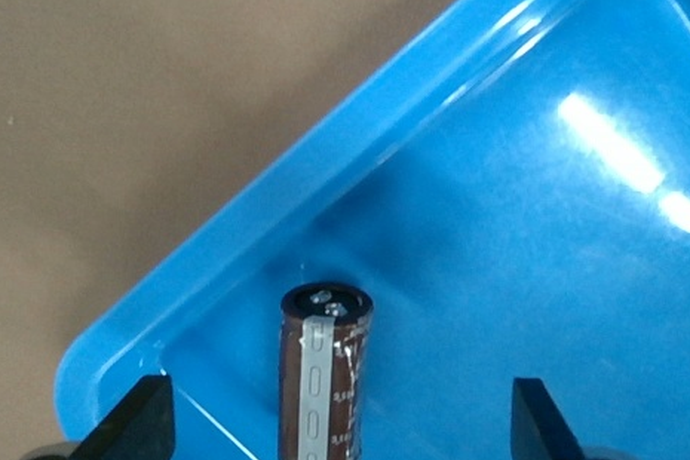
What about the capacitor, within 0.03 meters of the jaw tips? (yes/no)
Answer: Yes.
